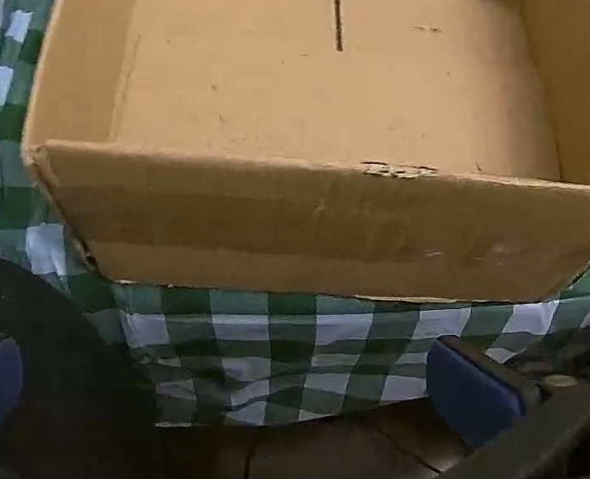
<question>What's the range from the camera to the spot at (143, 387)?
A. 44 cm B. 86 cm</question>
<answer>A. 44 cm</answer>
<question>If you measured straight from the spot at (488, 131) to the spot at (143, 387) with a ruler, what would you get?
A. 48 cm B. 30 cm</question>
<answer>B. 30 cm</answer>
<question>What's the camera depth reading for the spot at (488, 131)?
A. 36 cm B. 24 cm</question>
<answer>A. 36 cm</answer>
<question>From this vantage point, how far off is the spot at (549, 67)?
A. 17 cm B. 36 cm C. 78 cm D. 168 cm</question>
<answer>B. 36 cm</answer>
